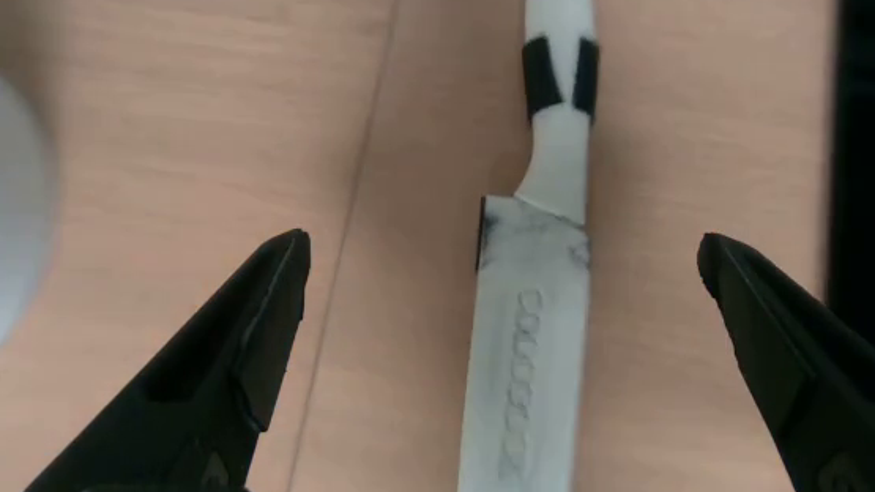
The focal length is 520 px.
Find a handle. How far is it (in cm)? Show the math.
Position in the image: (558, 49)
Endpoints: (527, 98), (595, 101)
Apparent size = sqrt((595 - 527)**2 + (101 - 98)**2) = 68 px
True size ~ 2.9 cm
Depth = focal length * true size / apparent size = 520 * 2.9 / 68 = 22.2 cm
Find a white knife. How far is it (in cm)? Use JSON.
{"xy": [527, 349], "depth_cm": 20.0}
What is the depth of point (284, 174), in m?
0.232
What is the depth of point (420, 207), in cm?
22.8
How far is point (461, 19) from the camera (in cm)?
24.7
